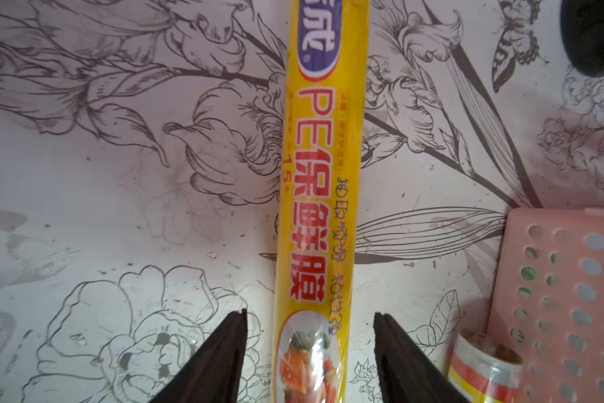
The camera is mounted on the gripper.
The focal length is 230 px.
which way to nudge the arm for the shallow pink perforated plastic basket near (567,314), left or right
right
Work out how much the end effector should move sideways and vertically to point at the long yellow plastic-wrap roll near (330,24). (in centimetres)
0.7 cm to the right, 10.5 cm up
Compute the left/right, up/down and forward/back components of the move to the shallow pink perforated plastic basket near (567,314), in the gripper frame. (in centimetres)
16.5 cm to the right, 4.0 cm down, 3.6 cm forward
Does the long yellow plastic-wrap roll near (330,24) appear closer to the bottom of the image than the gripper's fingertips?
no
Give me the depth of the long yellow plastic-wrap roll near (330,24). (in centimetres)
roughly 8.9 cm
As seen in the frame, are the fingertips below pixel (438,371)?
no
